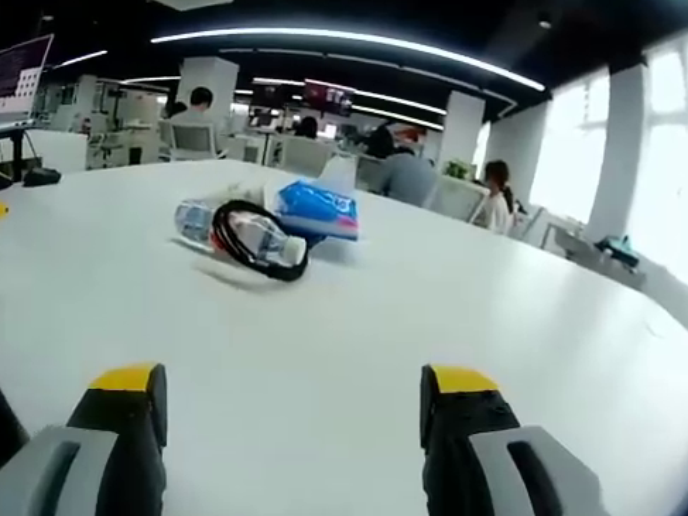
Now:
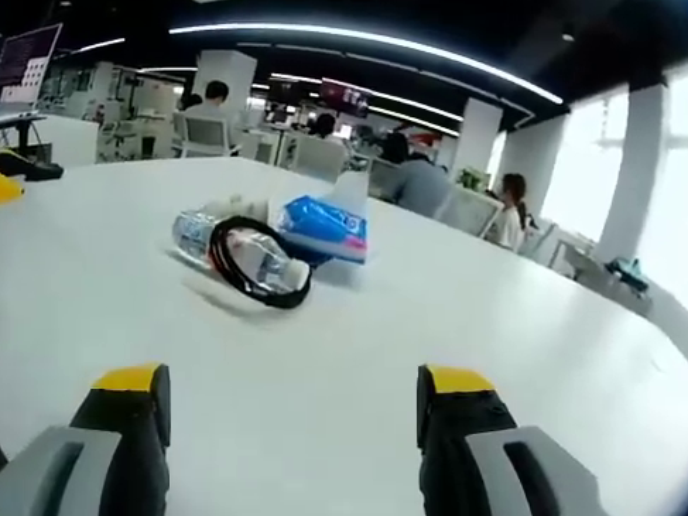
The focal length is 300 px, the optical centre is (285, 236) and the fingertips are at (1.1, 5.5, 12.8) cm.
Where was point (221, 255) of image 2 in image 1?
[224, 234]
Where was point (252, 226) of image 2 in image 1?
[250, 210]
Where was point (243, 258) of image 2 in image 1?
[245, 235]
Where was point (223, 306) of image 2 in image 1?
[228, 281]
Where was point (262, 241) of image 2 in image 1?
[260, 221]
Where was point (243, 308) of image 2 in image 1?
[247, 282]
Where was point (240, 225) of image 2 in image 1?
[239, 208]
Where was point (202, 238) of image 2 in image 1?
[204, 224]
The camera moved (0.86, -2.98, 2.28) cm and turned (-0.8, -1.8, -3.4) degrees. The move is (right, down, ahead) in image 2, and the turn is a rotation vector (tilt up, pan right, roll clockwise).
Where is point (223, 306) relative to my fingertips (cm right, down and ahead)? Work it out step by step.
In image 1: (228, 281)
Lens distortion: small
Without the rotation = (228, 281) rotated by (0.8, 1.8, 3.4) degrees = (235, 273)
Shift in y = 273 - 306 = -33 px
Pixels from centre = 273 - 236 = 37 px
Depth = (focal length · move down - pixels from centre · move ahead) / shift = (300 · (-2.98) - 37 · 2.28) / (-33) = (-894 - 84.36) / (-33) = -978.36 / (-33) = 29.6 cm
Right of the camera ≈ -6.3 cm
Down from the camera ≈ 7.1 cm
From the fingertips = (right, down, depth) - fingertips = (-6.3, 7.1, 29.6) - (1.1, 5.5, 12.8) = (-7.4, 1.6, 16.8) cm
Between the fingers? no
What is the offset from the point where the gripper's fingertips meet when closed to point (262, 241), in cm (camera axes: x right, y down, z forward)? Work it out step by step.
In image 1: (260, 221)
Lens distortion: small
Without the rotation = (260, 221) rotated by (0.8, 1.8, 3.4) degrees = (271, 216)
Shift in y = 216 - 241 = -25 px
Pixels from centre = 216 - 236 = -20 px
Depth = (focal length · move down - pixels from centre · move ahead) / shift = (300 · (-2.98) - (-20) · 2.28) / (-25) = (-894 - (-45.6)) / (-25) = -848.4 / (-25) = 33.9 cm
Right of the camera = (x - centre x) · depth / focal length = (262 - 285) · 33.9 / 300 = -2.6 cm
Down from the camera = (y - centre y) · depth / focal length = (241 - 236) · 33.9 / 300 = 0.6 cm
From the fingertips = (right, down, depth) - fingertips = (-2.6, 0.6, 33.9) - (1.1, 5.5, 12.8) = (-3.7, -4.9, 21.1) cm
Between the fingers? no
